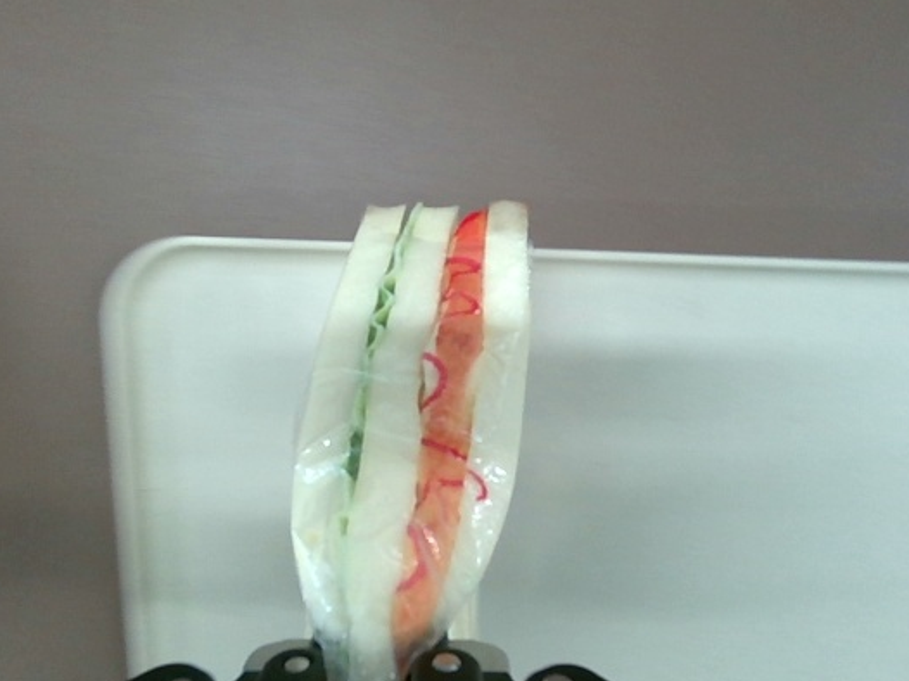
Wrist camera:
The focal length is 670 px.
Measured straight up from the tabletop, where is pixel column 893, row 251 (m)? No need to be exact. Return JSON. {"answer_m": 0.00}
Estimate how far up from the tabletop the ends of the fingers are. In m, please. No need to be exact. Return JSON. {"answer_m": 0.12}
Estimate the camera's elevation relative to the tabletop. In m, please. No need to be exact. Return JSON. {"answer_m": 0.27}
